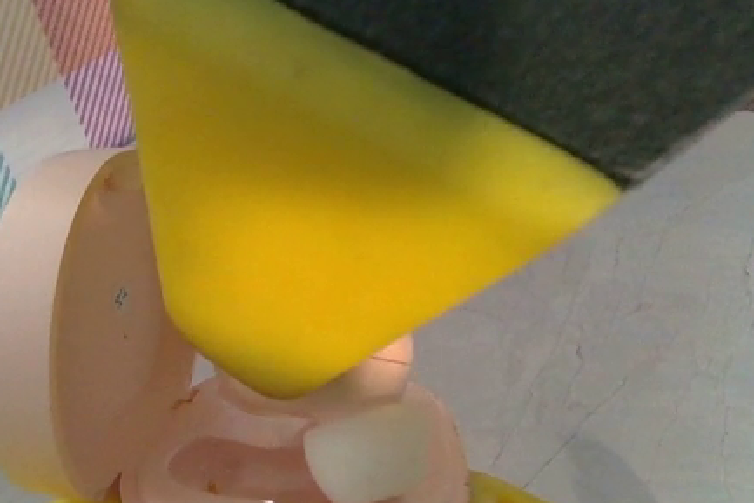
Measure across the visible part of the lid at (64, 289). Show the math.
True size ≈ 3.4 cm
Endpoints: (34, 170), (114, 487)
Apparent size = √((114 - 34)² + (487 - 170)²) = 327 px
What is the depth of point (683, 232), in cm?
41.0
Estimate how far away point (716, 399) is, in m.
0.307
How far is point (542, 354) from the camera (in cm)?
34.9
